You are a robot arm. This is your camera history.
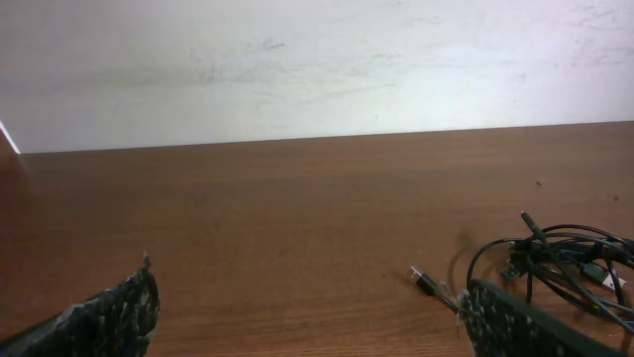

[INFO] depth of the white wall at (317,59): 0.556 m
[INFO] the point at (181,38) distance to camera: 0.531 m
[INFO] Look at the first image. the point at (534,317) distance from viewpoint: 0.070 m
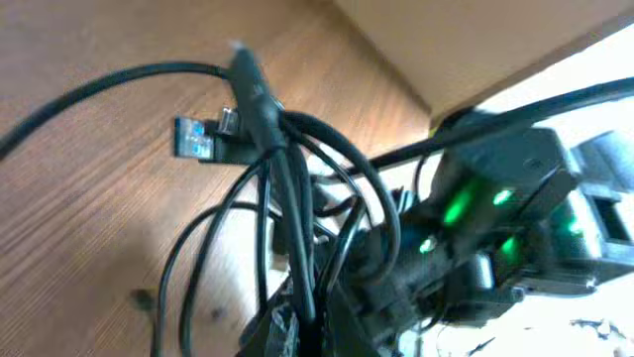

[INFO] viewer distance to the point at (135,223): 0.295 m
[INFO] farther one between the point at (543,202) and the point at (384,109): The point at (384,109)
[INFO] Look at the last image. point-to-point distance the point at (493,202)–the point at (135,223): 0.293 m
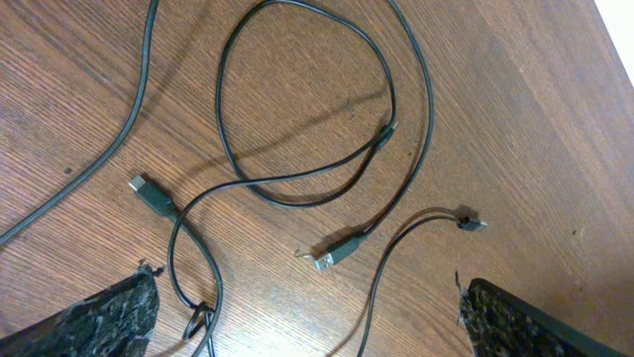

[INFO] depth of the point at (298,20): 0.236 m
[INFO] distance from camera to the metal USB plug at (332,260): 0.260 m
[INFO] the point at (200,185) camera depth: 0.220 m
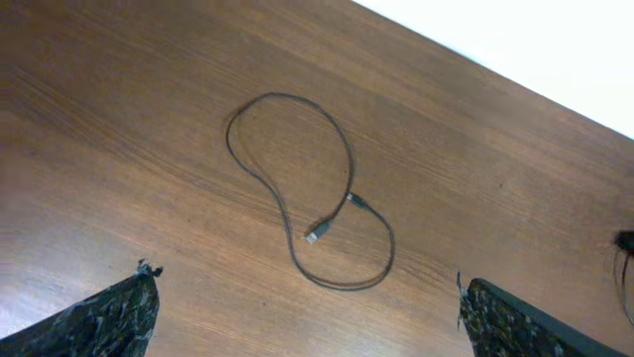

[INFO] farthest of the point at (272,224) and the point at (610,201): The point at (610,201)
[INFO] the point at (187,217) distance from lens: 0.472 m
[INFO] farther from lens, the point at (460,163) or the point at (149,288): The point at (460,163)
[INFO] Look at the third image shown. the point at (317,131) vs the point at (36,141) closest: The point at (36,141)
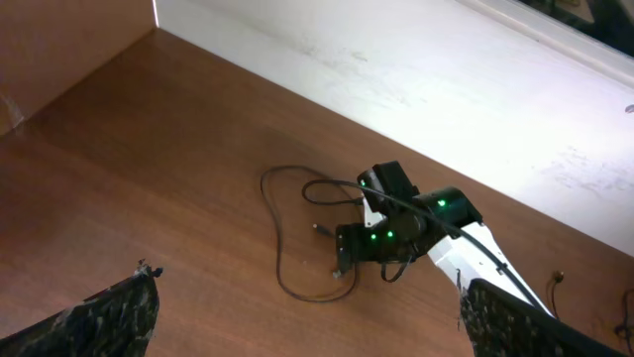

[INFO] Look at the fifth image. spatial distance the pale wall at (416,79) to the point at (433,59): 0.060 m
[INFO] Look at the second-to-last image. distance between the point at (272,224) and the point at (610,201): 0.639 m
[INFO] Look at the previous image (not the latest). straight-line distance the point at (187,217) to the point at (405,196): 0.345 m
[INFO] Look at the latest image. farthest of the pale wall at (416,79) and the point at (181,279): The pale wall at (416,79)
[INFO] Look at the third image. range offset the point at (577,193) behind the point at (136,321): 0.318 m
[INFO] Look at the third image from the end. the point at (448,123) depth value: 0.303 m
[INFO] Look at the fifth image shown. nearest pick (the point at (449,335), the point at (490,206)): The point at (449,335)
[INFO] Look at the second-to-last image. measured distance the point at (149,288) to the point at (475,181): 0.577 m
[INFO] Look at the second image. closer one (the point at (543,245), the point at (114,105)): The point at (543,245)
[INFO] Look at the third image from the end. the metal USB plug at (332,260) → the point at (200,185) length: 0.117 m
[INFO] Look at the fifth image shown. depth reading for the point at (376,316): 0.590 m
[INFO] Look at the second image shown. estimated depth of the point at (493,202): 0.185 m
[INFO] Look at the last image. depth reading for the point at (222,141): 0.699 m
